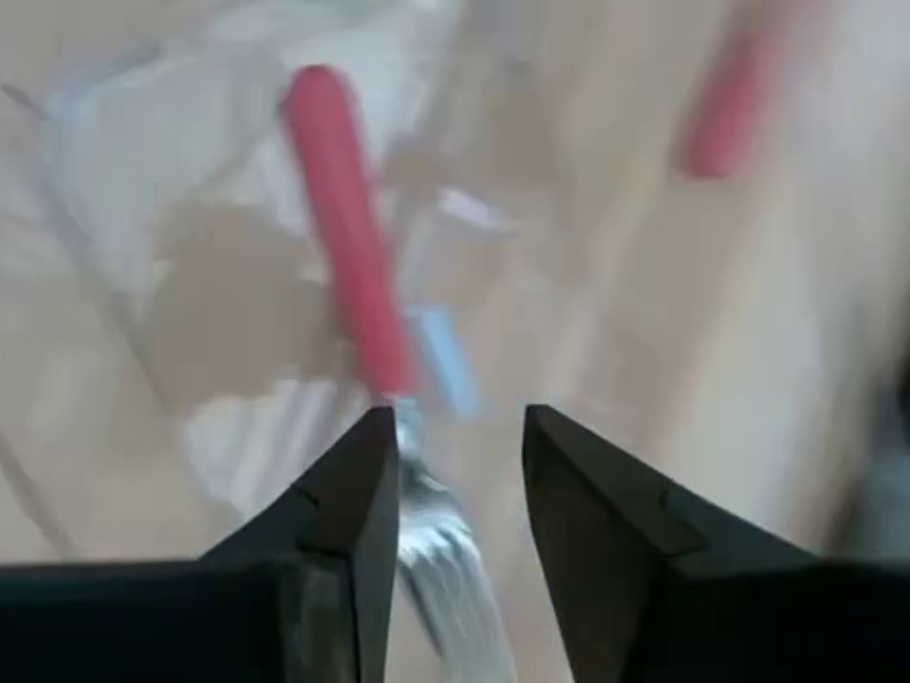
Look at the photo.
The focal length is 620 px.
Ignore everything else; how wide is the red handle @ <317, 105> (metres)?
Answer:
0.018 m
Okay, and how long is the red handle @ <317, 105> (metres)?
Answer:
0.099 m
